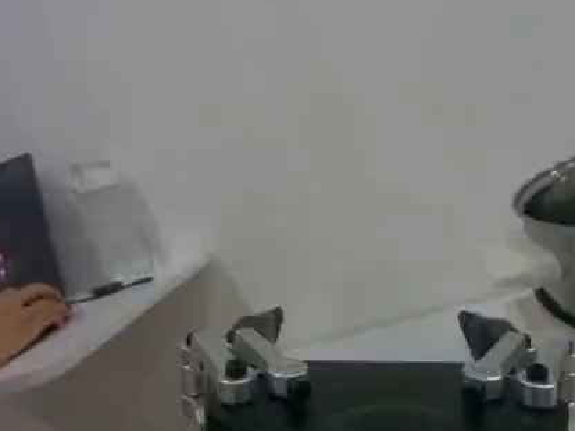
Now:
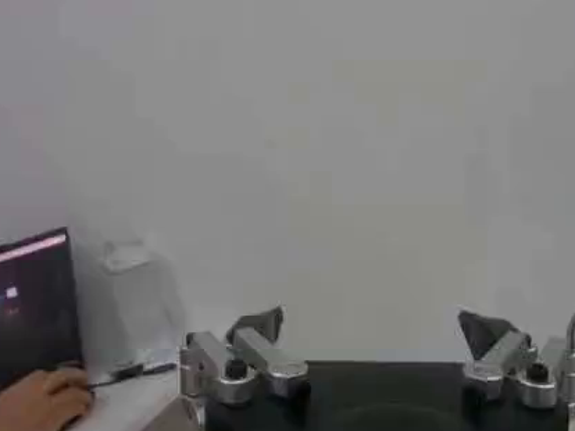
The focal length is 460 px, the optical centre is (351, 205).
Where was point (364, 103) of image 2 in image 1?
[325, 9]
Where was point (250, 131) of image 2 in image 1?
[211, 43]
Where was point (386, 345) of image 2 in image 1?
[357, 254]
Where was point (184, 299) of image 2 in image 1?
[156, 220]
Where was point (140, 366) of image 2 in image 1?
[117, 283]
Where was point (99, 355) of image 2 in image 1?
[76, 279]
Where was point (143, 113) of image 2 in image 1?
[98, 29]
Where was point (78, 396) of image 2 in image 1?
[53, 307]
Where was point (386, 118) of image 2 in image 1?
[348, 24]
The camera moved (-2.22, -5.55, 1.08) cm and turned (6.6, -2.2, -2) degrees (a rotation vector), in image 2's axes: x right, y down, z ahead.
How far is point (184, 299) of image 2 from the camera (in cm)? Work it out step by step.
In image 1: (156, 220)
Lens distortion: small
Without the rotation = (156, 220) rotated by (-6.6, 2.2, 2) degrees = (173, 266)
Shift in y = 266 - 299 = -33 px
Pixels from centre = 266 - 205 = 61 px
Depth = (focal length * move down - pixels from centre * move ahead) / shift = (460 * (-5.55) - 61 * 1.08) / (-33) = (-2553 - 65.88) / (-33) = -2618.88 / (-33) = 79.4 cm
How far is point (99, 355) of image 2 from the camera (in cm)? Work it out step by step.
In image 1: (76, 279)
Lens distortion: small
Without the rotation = (76, 279) rotated by (-6.6, 2.2, 2) degrees = (90, 323)
Shift in y = 323 - 355 = -32 px
Pixels from centre = 323 - 205 = 118 px
Depth = (focal length * move down - pixels from centre * move ahead) / shift = (460 * (-5.55) - 118 * 1.08) / (-32) = (-2553 - 127.44) / (-32) = -2680.44 / (-32) = 83.8 cm
